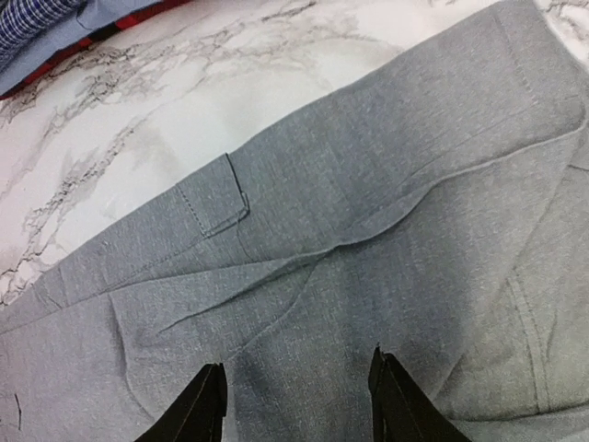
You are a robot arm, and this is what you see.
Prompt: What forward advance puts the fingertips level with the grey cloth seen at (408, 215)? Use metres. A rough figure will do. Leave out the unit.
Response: 0.04

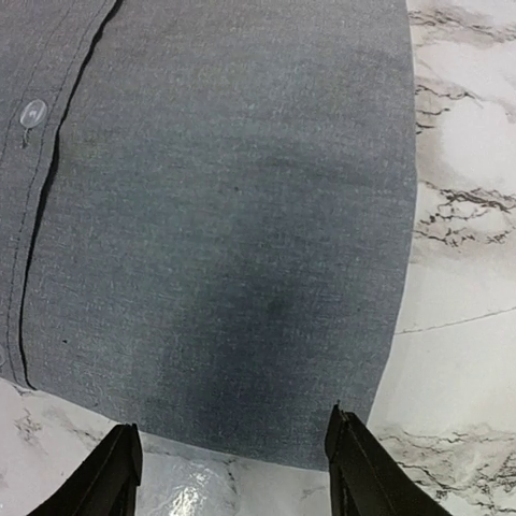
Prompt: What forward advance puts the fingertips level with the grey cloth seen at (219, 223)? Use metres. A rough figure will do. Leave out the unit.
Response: 0.05

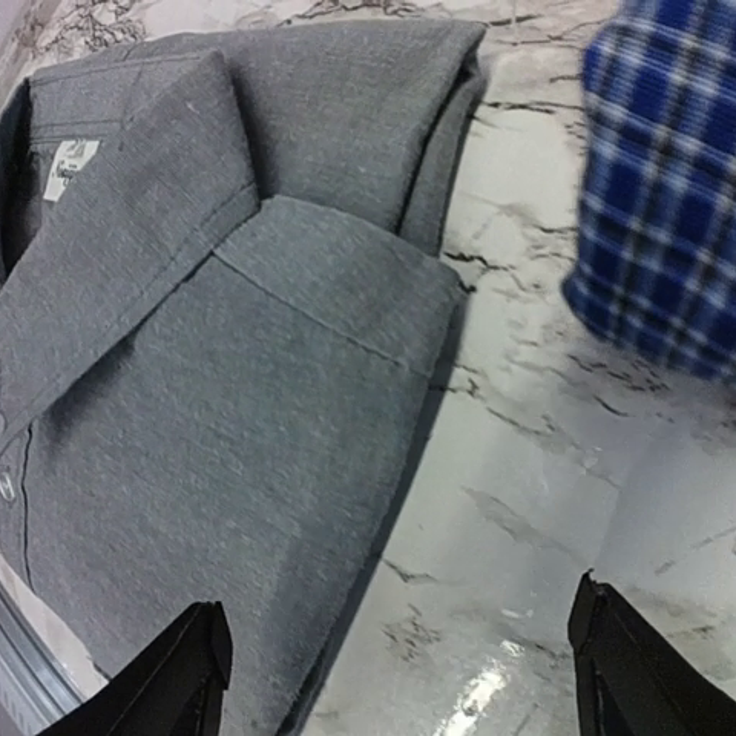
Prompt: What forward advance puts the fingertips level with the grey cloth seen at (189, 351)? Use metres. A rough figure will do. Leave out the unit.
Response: 0.05

